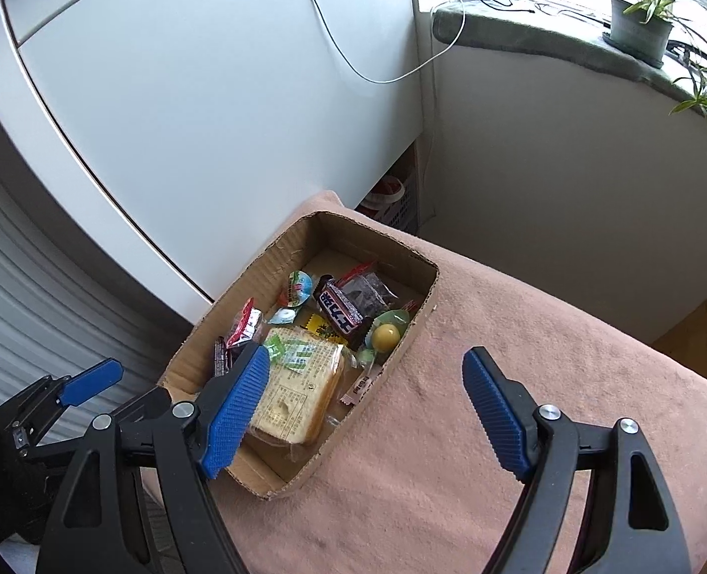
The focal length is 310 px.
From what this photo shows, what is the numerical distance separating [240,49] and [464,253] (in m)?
0.924

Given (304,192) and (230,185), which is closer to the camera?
(230,185)

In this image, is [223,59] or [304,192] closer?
[223,59]

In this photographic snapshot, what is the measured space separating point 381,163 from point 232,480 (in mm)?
602

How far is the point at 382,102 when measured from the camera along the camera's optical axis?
49.9cm

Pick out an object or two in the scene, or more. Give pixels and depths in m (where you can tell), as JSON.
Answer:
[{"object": "potted plant", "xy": [641, 19]}, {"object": "hanging cable", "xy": [384, 82]}, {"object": "white cabinet", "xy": [188, 102], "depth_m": 0.233}, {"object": "yellow ball", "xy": [386, 336], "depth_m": 0.279}, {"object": "wrapped bread slice", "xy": [297, 387], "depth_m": 0.253}, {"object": "cardboard box", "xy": [271, 263], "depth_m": 0.328}]

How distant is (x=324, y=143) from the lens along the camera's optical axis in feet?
1.419

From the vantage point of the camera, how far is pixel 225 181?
0.323 meters

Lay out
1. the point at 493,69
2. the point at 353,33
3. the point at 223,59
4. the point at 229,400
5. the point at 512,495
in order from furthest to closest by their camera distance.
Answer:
the point at 493,69, the point at 353,33, the point at 223,59, the point at 512,495, the point at 229,400

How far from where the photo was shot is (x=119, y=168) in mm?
207

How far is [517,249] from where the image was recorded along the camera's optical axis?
82.8cm

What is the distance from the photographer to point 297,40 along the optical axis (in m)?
0.290

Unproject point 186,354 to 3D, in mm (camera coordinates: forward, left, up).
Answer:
(278, 172, -72)

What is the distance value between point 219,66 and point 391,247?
0.883 feet

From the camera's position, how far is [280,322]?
0.306 meters

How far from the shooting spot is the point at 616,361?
9.26 inches

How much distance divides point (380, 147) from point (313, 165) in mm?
197

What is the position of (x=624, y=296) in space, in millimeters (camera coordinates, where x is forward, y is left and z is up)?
(655, -811, -46)
